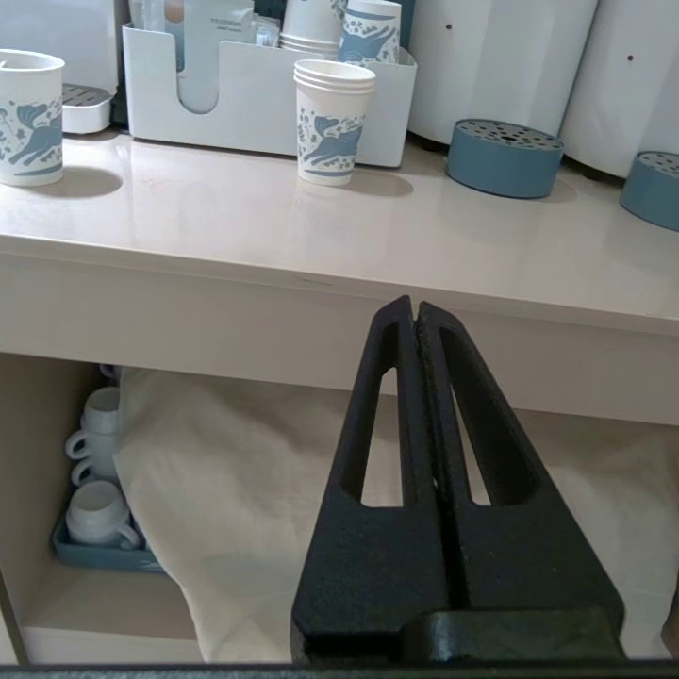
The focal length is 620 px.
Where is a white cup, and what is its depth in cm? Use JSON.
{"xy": [363, 29], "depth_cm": 59.4}
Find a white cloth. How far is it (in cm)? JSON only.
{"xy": [224, 439], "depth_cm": 72.5}
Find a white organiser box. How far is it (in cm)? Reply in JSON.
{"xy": [245, 124], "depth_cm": 62.1}
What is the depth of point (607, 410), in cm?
51.7
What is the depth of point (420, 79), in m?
0.717
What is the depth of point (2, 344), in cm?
47.8
